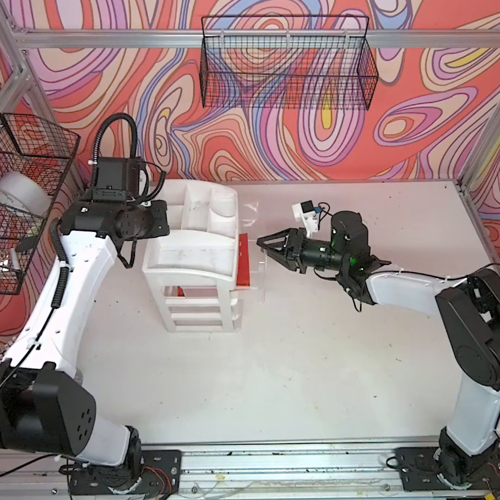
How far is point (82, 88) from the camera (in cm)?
101.9
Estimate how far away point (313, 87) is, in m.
1.040
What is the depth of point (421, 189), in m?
1.229
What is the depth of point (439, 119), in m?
1.110
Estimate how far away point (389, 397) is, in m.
0.838
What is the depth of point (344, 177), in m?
1.252
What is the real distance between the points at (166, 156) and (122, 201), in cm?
62.1
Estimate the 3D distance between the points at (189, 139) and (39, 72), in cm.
39.6
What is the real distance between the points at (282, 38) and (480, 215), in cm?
78.8
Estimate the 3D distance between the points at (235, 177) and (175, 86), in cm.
33.7
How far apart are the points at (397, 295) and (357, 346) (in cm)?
30.2
